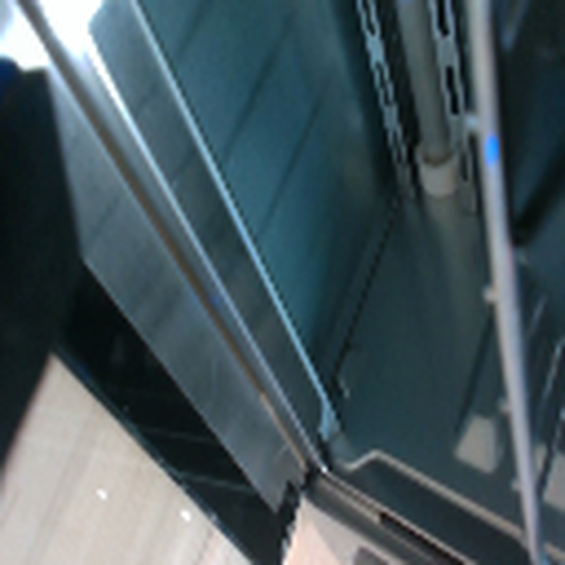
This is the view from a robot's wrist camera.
What's the camera depth reading for point 403,222? around 0.205 m
What's the camera depth reading for point 350,487? around 0.176 m
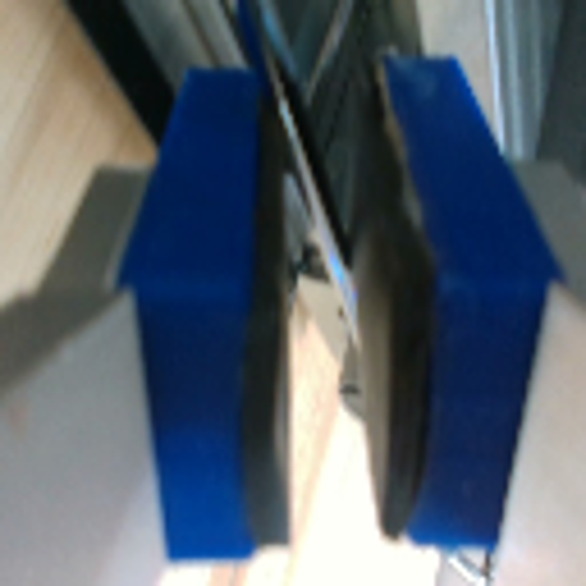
What's the camera depth reading for point 350,25? around 0.234 m
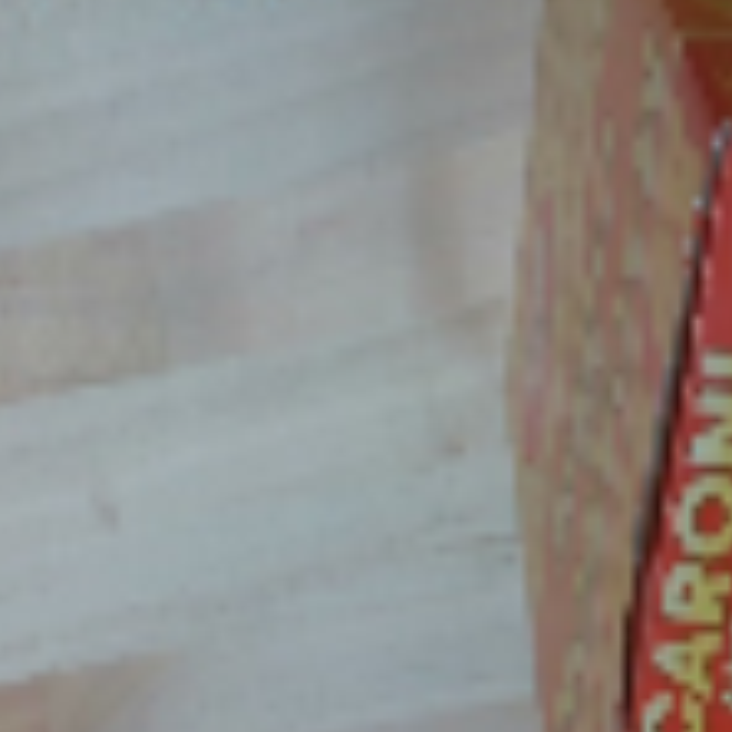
What's the camera depth reading for point 163,44? around 0.322 m
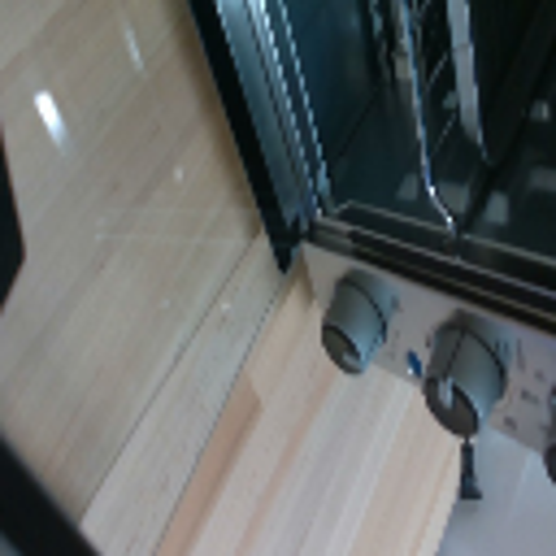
What's the camera depth reading for point 136,471? around 0.270 m
